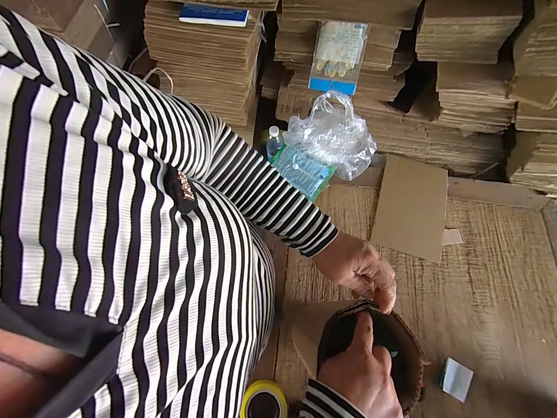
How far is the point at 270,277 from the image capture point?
35.5 centimetres

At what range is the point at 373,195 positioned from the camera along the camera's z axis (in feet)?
2.625

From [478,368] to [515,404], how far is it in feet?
0.313

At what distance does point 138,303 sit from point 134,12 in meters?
1.061

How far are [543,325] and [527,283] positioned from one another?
0.115m

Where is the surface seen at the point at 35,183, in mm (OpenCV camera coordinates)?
(-124, -13, 124)

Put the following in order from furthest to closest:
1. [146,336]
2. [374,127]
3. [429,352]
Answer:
1. [374,127]
2. [429,352]
3. [146,336]

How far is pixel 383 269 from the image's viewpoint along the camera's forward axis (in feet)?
1.015

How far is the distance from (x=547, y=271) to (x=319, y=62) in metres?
0.938

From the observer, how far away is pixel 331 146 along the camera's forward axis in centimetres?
73.6

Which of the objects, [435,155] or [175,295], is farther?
[435,155]

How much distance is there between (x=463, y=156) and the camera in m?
0.858

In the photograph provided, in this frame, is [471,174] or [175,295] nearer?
[175,295]

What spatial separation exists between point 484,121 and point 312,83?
53.6 centimetres

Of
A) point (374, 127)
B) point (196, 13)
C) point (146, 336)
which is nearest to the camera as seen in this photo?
point (146, 336)

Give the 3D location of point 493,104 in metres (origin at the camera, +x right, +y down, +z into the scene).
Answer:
(0.614, -0.299, 0.694)

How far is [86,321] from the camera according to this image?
0.129 metres

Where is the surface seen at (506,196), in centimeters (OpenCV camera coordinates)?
(76.6, -4.2, 81.6)

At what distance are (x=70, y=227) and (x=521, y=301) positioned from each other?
1030 mm

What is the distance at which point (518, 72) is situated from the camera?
610mm

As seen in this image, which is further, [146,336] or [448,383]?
[448,383]

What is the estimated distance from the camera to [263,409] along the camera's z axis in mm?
550

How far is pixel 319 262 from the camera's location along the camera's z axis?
0.321 m
